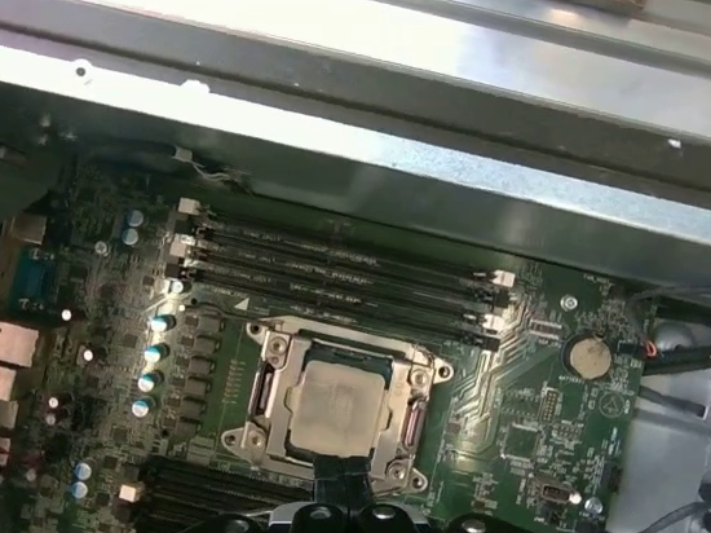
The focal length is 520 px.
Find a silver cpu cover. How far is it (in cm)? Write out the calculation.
Pixel: (341, 392)
Edge pixels: (255, 387), (421, 425)
Size in pixels = sqrt((421 - 255)**2 + (425 - 387)**2) = 170 px
Physical size ~ 8.1 cm
Depth = focal length * physical size / size in pixels = 520 * 8.1 / 170 = 24.8 cm
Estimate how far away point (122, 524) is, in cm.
25.1
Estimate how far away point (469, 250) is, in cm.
24.7
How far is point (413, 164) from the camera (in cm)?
10.1
